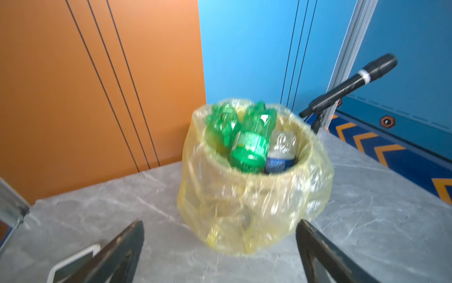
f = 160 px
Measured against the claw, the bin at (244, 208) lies right.
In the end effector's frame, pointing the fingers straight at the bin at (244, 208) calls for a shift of 0.030 m right and 0.068 m down.
